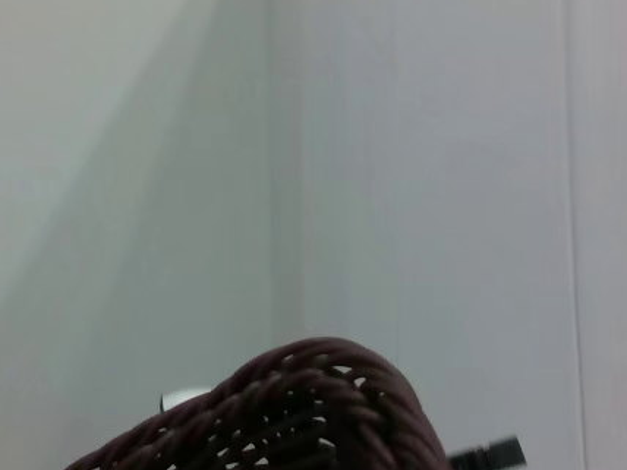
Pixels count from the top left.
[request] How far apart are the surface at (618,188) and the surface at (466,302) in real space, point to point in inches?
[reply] 9.3
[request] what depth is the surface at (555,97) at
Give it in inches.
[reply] 32.6
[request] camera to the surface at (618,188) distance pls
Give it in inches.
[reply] 29.8
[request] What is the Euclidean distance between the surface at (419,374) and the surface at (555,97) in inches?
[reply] 14.1
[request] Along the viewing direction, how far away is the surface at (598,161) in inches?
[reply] 30.6
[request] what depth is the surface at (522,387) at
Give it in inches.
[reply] 34.0
